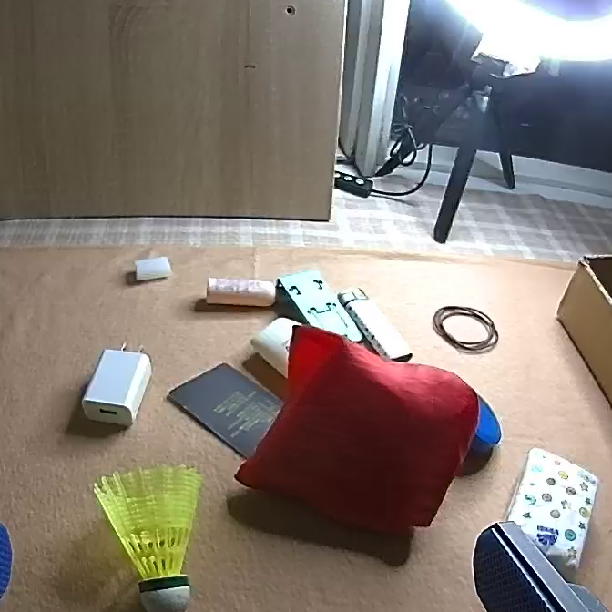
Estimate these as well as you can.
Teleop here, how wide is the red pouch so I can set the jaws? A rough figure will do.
4 inches
